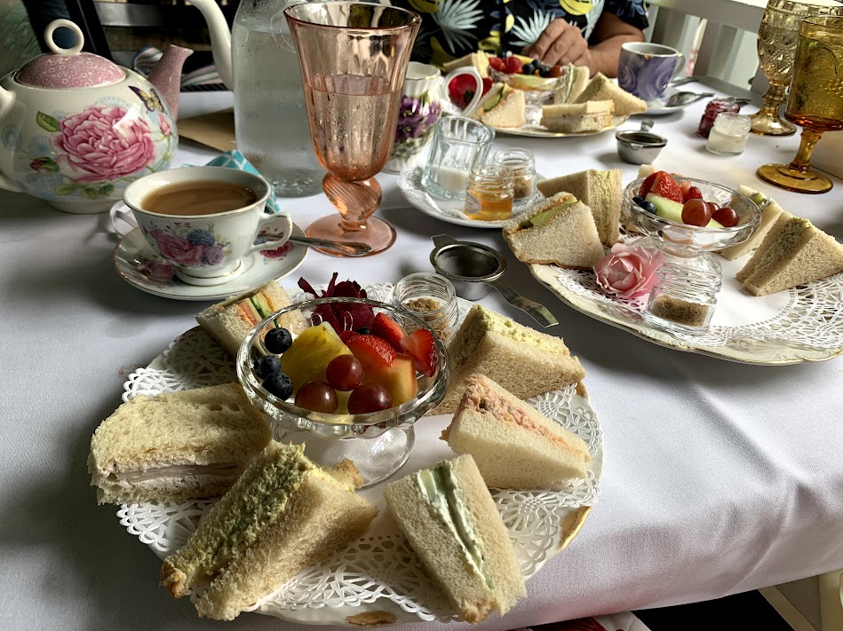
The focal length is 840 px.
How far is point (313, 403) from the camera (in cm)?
42.4
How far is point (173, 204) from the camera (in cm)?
57.1
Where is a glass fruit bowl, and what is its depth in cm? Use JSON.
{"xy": [345, 429], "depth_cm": 41.8}
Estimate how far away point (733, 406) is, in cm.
52.3
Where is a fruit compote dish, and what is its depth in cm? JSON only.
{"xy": [345, 379], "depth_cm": 43.5}
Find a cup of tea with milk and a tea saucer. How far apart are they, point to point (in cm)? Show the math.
Cup of tea with milk: pixel (204, 220), depth ≈ 54.3 cm
Tea saucer: pixel (174, 288), depth ≈ 56.8 cm
Gap across the image ≈ 5.1 cm
Depth gap = 56.8 − 54.3 = 2.5 cm
Distance = √(gap across the image² + depth gap²) = √(5.1² + 2.5²) = 5.7 cm
